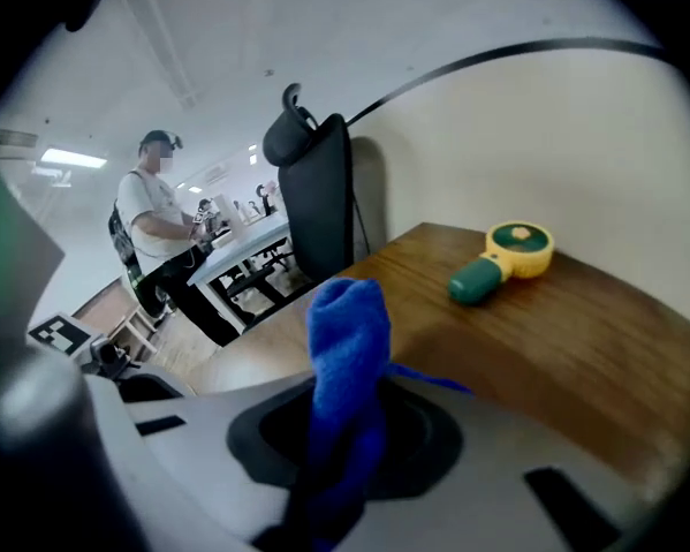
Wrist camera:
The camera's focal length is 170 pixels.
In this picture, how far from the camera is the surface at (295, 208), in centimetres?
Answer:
about 63.3 centimetres
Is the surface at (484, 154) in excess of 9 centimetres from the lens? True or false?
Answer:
true
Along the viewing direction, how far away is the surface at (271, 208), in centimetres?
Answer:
about 234.4 centimetres
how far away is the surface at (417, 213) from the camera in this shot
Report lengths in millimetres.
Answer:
about 361 millimetres
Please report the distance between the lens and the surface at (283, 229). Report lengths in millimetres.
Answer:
about 928 millimetres
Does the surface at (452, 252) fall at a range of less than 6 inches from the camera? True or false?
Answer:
false
